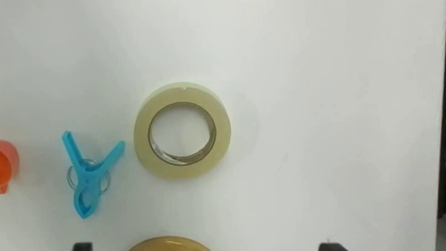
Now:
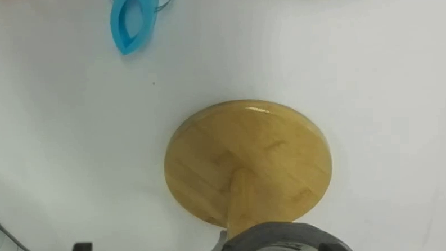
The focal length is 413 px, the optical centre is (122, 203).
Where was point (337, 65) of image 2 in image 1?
[209, 213]
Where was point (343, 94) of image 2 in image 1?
[217, 228]
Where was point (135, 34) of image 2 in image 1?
[89, 205]
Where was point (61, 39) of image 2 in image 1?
[43, 211]
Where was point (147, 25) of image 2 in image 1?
[95, 201]
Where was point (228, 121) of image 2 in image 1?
[153, 250]
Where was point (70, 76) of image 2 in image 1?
[50, 231]
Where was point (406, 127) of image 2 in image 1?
[259, 244]
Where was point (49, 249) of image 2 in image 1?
out of view
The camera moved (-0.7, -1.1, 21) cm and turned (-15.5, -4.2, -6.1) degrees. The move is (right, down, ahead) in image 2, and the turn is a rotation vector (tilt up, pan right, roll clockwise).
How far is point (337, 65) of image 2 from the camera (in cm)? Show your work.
Match in image 1: (209, 213)
Lens distortion: small
With the camera's turn undone = (209, 213) rotated by (15.5, 4.2, 6.1) degrees = (249, 110)
Shift in x = 249 - 337 = -88 px
Pixels from centre = 249 - 122 = 127 px
Depth = (focal length * move right - pixels from centre * move ahead) / shift = (413 * (-0.7) - 127 * 21) / (-88) = (-289.1 - 2667) / (-88) = -2956.1 / (-88) = 33.6 cm
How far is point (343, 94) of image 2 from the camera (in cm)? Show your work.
Match in image 1: (217, 228)
Lens distortion: small
With the camera's turn undone = (217, 228) rotated by (15.5, 4.2, 6.1) degrees = (254, 127)
Shift in x = 254 - 343 = -89 px
Pixels from centre = 254 - 122 = 132 px
Depth = (focal length * move right - pixels from centre * move ahead) / shift = (413 * (-0.7) - 132 * 21) / (-89) = (-289.1 - 2772) / (-89) = -3061.1 / (-89) = 34.4 cm
